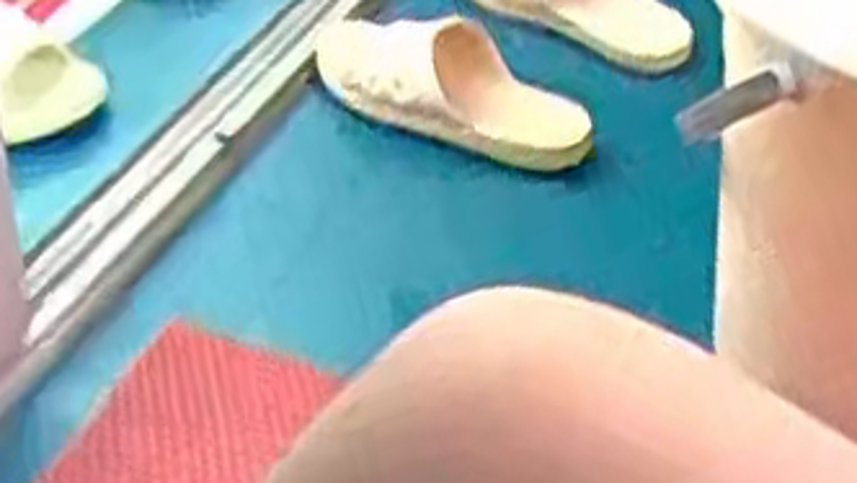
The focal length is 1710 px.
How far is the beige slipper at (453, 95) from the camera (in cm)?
121.2
